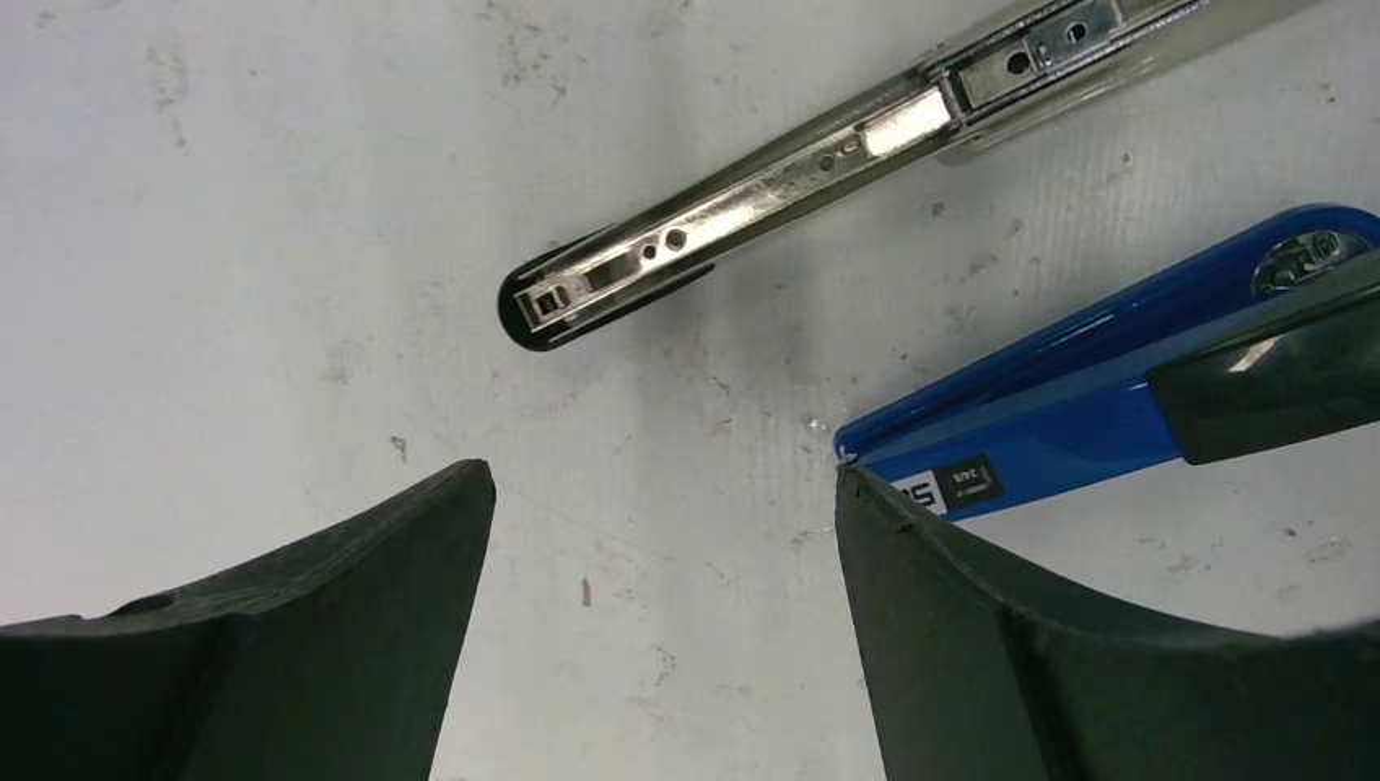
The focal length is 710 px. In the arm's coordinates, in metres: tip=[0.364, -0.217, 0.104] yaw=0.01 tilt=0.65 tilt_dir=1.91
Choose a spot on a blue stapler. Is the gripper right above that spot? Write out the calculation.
Blue stapler: at (1214, 366)
Going straight down, the gripper lands at: (738, 378)
Error right in the image ≈ 0.113 m
Error up in the image ≈ 0.024 m
Image right, in the arm's axes = (cos(yaw), sin(yaw)) = (cos(0.01), sin(0.01)) = (1.000, 0.010)
Image up, in the arm's axes = (-sin(yaw), cos(yaw)) = (-0.010, 1.000)
Move = error right * image right + error up * image up = 0.113 * (1.000, 0.010) + 0.024 * (-0.010, 1.000) = (0.113, 0.025) m
Goal = tip + move = (0.364, -0.217) + (0.113, 0.025) = (0.477, -0.192) m
Distance to move = sqrt(0.113^2 + 0.025^2) = 0.116 m
Lined up (within 0.02 m)? 0.116 >= 0.02, so no
